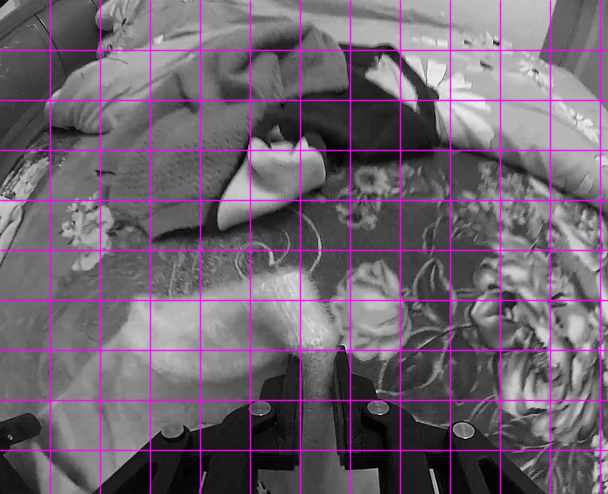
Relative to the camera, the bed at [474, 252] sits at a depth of 24 cm.
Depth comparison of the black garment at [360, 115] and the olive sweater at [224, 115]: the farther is the black garment.
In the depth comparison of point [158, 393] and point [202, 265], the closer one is point [158, 393].
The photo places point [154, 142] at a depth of 27 cm.
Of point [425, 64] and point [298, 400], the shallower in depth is point [298, 400].
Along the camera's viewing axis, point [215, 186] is 25 cm out.
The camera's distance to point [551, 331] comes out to 18 cm.
